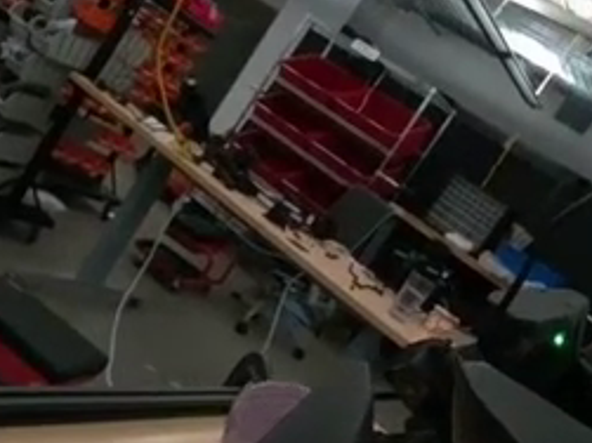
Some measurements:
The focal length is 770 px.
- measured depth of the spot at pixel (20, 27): 3.30 meters
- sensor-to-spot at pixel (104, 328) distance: 2.96 meters
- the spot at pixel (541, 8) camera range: 4.49 meters
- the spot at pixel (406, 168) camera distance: 4.83 meters
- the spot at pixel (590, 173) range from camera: 4.64 meters
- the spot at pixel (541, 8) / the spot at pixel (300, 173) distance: 1.77 meters
